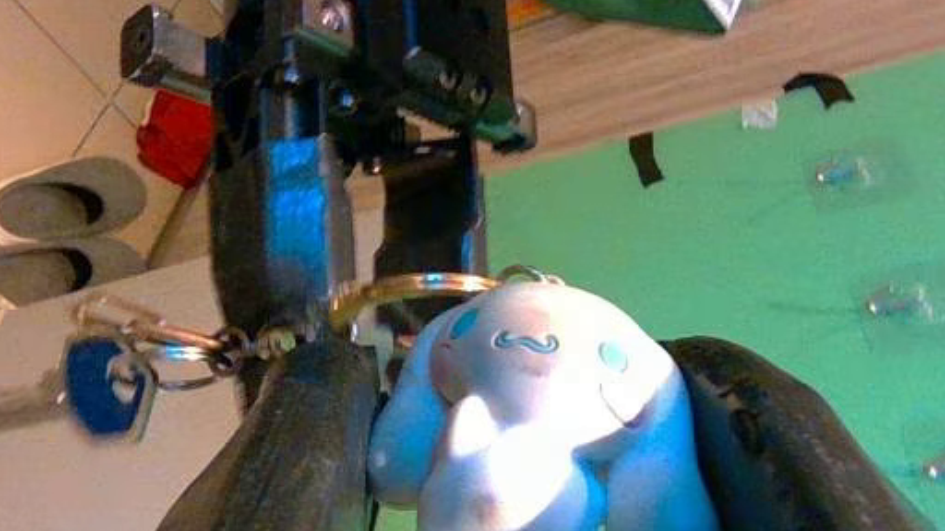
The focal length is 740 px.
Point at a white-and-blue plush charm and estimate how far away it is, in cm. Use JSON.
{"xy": [526, 441], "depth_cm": 7.8}
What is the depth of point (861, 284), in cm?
41.3
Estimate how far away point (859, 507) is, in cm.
6.3
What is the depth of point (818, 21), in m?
0.834
